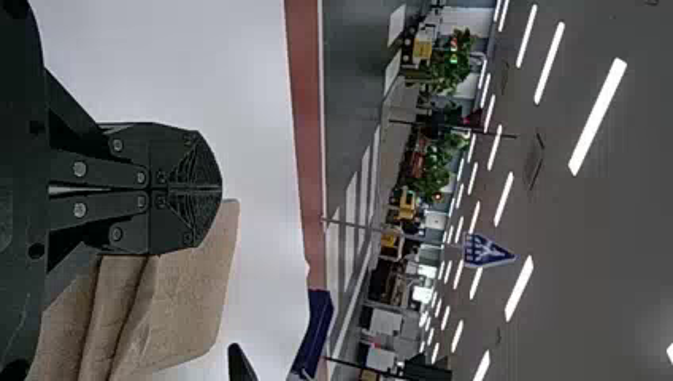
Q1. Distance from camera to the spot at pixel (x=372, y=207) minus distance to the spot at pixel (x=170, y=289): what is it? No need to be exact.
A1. 6.5 m

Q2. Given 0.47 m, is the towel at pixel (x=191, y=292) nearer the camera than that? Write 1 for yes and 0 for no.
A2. 1

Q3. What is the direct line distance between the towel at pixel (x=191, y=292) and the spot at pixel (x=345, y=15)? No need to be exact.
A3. 3.7 m

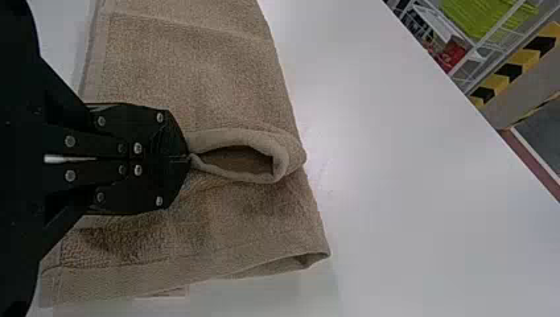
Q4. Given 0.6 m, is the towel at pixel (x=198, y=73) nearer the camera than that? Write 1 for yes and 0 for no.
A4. 1

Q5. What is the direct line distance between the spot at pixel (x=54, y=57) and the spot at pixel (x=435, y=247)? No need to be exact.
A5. 0.4 m

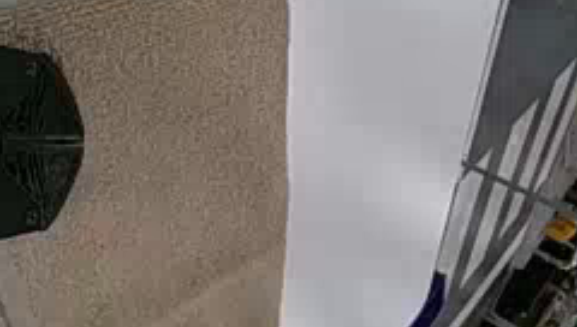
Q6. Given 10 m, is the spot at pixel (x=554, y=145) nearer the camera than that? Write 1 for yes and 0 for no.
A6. 1

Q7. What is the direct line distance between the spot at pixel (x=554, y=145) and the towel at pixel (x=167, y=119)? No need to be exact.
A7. 6.4 m

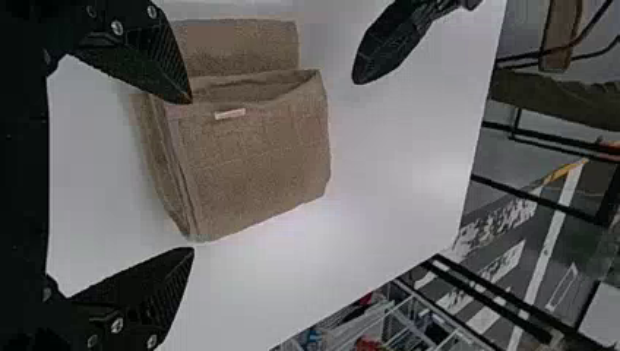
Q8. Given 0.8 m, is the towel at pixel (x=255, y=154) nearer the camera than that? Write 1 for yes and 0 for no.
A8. 1

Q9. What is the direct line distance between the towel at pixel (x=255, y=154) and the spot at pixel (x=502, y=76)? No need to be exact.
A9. 2.1 m

